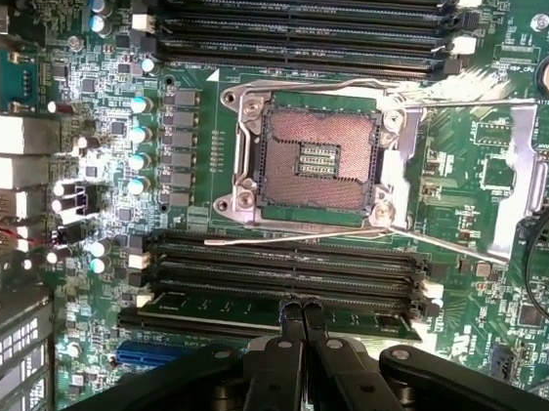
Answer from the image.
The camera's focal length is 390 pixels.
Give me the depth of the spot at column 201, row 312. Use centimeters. Its depth is about 18.7 cm.
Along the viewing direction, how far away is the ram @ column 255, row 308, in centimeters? Looks like 19.6 cm.
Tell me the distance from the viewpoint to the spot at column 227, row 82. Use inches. Close to 7.6 in.
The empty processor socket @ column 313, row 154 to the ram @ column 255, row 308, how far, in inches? ~3.3 in
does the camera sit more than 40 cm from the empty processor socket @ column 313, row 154 no
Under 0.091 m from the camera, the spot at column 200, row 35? no
